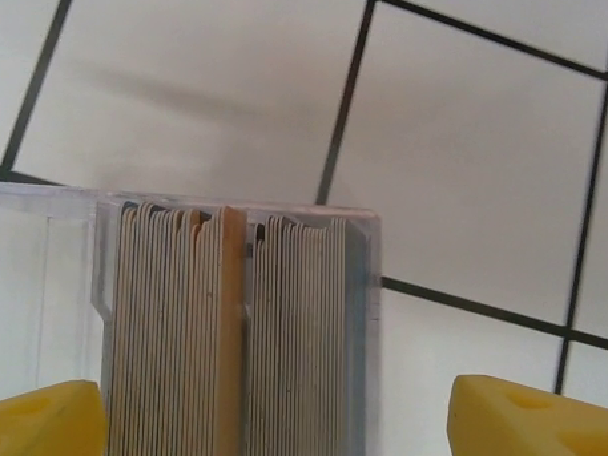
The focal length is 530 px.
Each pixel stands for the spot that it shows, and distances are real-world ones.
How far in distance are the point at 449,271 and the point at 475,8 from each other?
10.0 centimetres

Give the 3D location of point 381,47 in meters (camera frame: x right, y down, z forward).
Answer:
(0.028, -0.065, 0.189)

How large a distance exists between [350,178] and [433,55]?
57 millimetres

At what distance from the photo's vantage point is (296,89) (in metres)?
0.180

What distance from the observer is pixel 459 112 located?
194mm

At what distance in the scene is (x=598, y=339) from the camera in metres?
0.199

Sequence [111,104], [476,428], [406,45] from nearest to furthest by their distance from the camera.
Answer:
[476,428], [111,104], [406,45]

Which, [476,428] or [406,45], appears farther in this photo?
[406,45]

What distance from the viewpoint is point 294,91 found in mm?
180

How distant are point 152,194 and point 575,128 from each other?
6.26 inches

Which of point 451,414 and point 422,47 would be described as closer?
point 451,414

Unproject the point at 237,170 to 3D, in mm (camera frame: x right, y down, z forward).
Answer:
(-22, -19, 173)

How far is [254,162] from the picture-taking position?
0.174 meters

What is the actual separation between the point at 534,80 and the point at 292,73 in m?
0.094

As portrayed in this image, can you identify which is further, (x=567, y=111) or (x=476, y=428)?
(x=567, y=111)

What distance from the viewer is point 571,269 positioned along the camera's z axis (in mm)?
199

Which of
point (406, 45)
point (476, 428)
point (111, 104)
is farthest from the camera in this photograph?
point (406, 45)

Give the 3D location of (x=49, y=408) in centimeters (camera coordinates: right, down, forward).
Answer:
(-3.8, 2.7, 7.6)

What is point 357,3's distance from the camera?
18.9cm

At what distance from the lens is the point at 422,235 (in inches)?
7.34

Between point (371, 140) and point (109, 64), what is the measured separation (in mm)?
92

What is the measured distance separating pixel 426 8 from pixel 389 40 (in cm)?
2.0

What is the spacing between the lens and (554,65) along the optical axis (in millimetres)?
206
